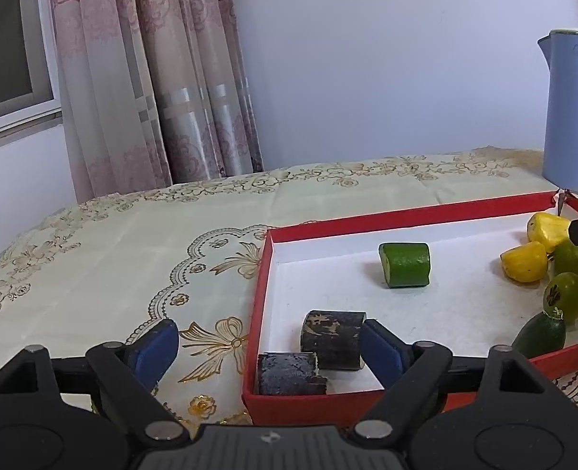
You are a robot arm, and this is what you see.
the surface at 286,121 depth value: 1.280 meters
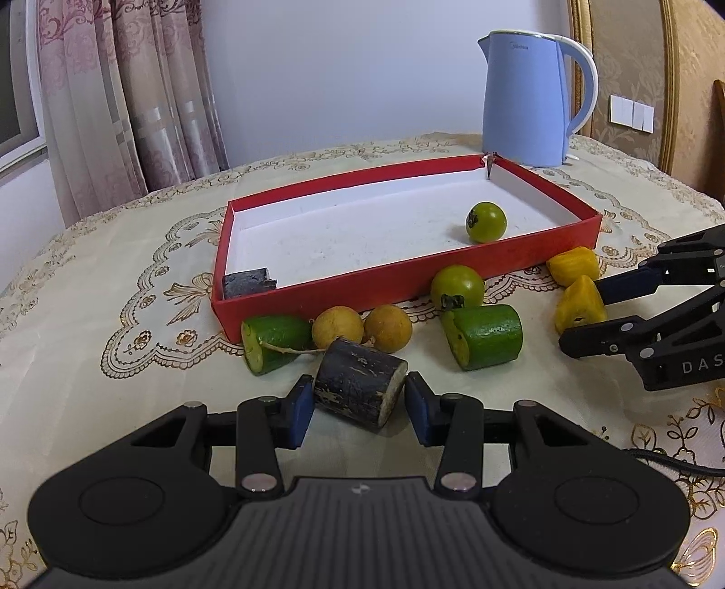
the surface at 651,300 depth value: 0.196 meters
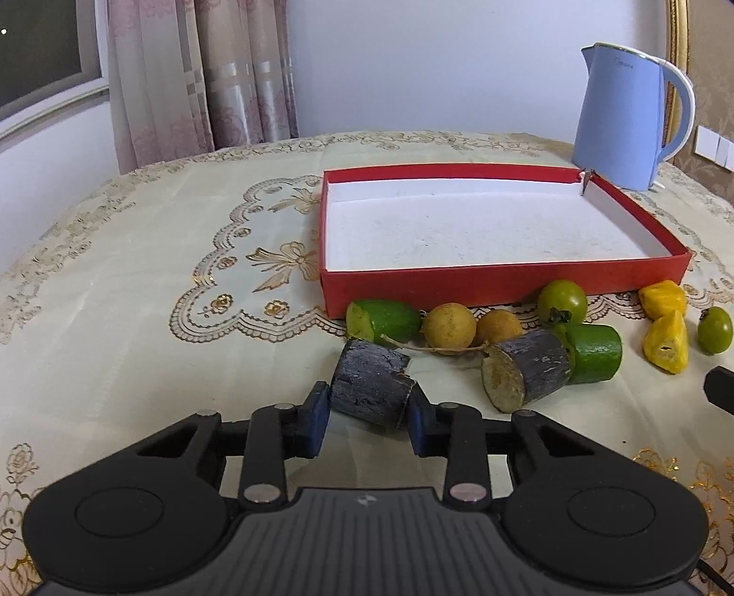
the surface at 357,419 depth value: 0.161 meters
